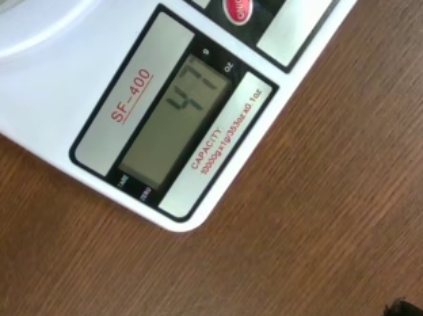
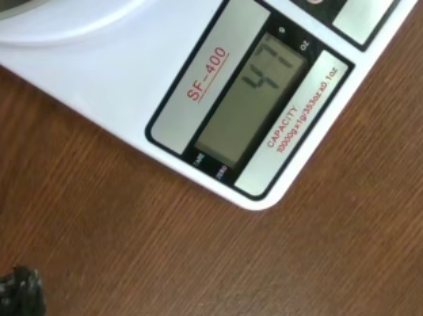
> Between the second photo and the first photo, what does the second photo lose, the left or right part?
right
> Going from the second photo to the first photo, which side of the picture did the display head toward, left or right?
left
